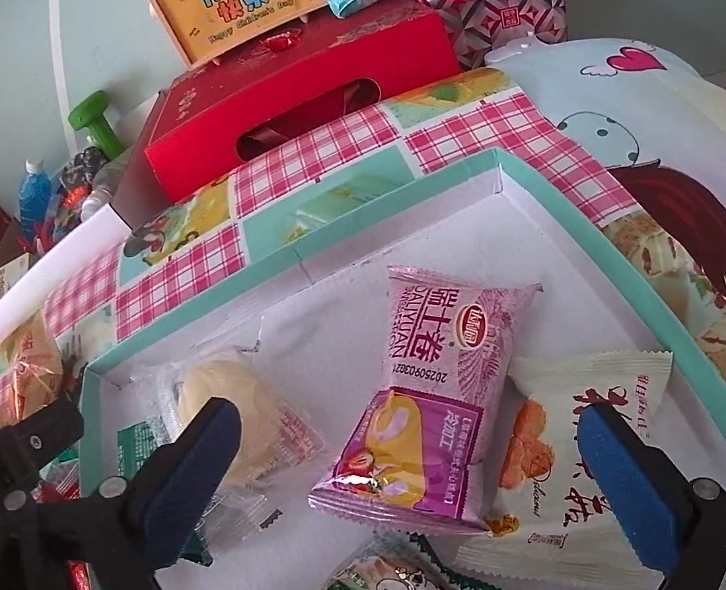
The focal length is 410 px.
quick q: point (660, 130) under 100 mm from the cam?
nope

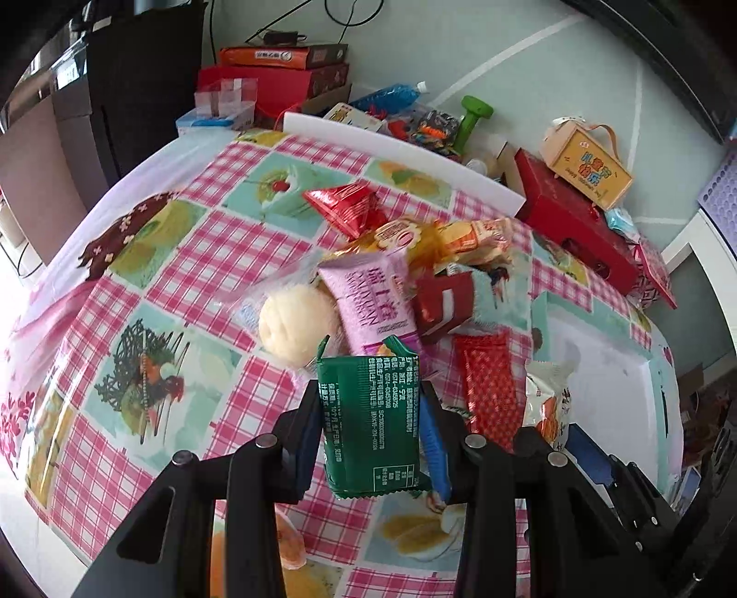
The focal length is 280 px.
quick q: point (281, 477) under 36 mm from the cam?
nope

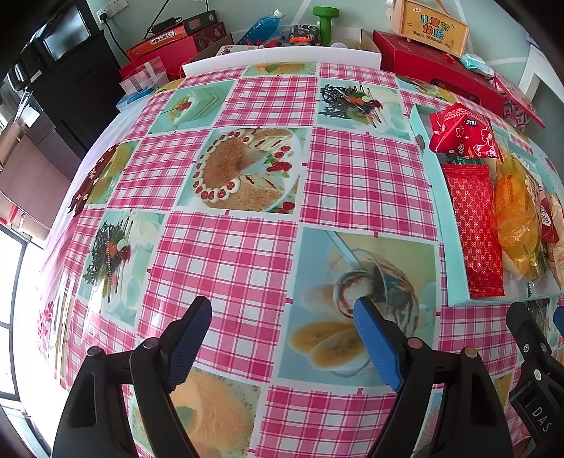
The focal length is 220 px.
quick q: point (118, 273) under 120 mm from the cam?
nope

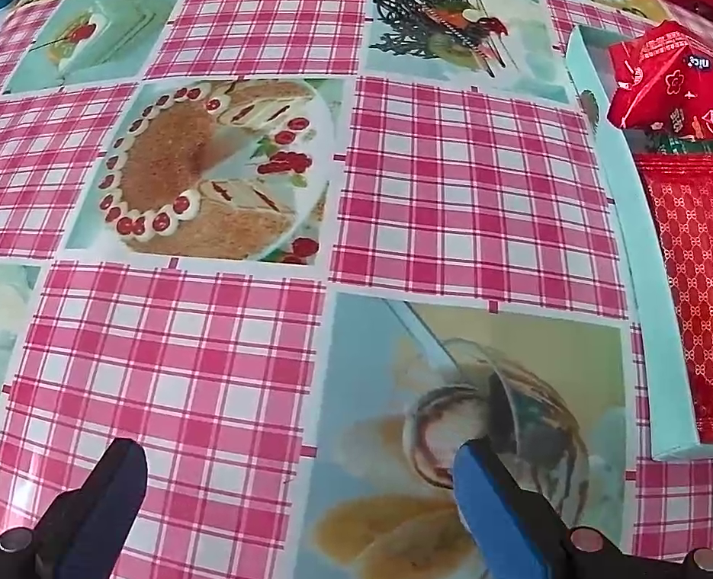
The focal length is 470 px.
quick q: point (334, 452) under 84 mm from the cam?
nope

